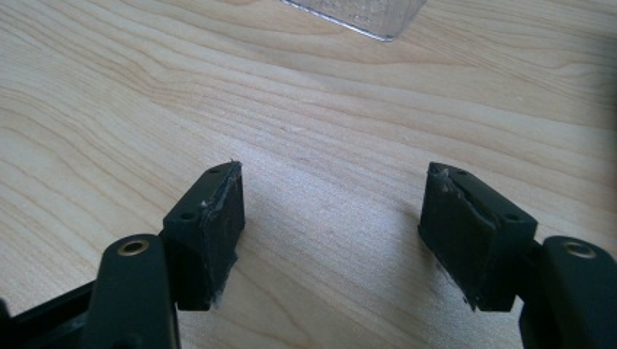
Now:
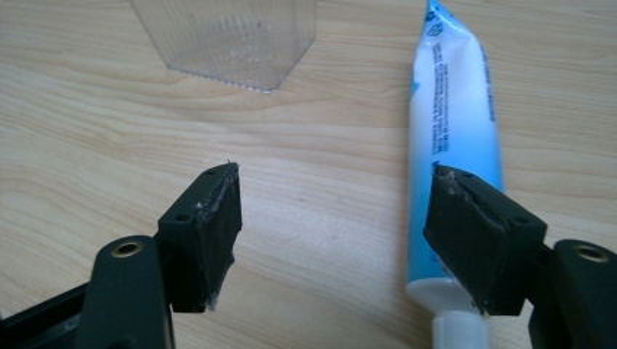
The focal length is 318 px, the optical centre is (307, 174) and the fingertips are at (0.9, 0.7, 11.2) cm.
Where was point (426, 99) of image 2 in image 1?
out of view
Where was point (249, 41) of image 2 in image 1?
out of view
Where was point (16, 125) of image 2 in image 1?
[16, 30]
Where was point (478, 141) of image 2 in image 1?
out of view
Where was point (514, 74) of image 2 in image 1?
out of view
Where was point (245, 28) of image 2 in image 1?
out of view
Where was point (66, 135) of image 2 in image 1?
[85, 56]
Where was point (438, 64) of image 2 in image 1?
out of view
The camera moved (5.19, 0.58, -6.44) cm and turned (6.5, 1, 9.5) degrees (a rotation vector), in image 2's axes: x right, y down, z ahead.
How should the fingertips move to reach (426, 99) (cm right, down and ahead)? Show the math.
Match in image 1: out of view, so can't triangulate
Depth ≈ 16.7 cm
Right of the camera = (x − centre x) × depth ÷ focal length = (426 − 307) × 16.7 ÷ 318 = 6.2 cm
Down from the camera = (y − centre y) × depth ÷ focal length = (99 − 174) × 16.7 ÷ 318 = -3.9 cm
From the fingertips = (right, down, depth) − fingertips = (6.2, -3.9, 16.7) − (0.9, 0.7, 11.2) = (5.3, -4.6, 5.5) cm
Would closing now pinch that exact spot? no
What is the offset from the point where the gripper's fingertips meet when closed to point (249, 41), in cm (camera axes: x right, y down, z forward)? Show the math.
Match in image 1: out of view, so can't triangulate
Depth ≈ 19.1 cm
Right of the camera = (x − centre x) × depth ÷ focal length = (249 − 307) × 19.1 ÷ 318 = -3.5 cm
Down from the camera = (y − centre y) × depth ÷ focal length = (41 − 174) × 19.1 ÷ 318 = -8.0 cm
From the fingertips = (right, down, depth) − fingertips = (-3.5, -8.0, 19.1) − (0.9, 0.7, 11.2) = (-4.4, -8.7, 7.9) cm
Would closing now pinch that exact spot? no
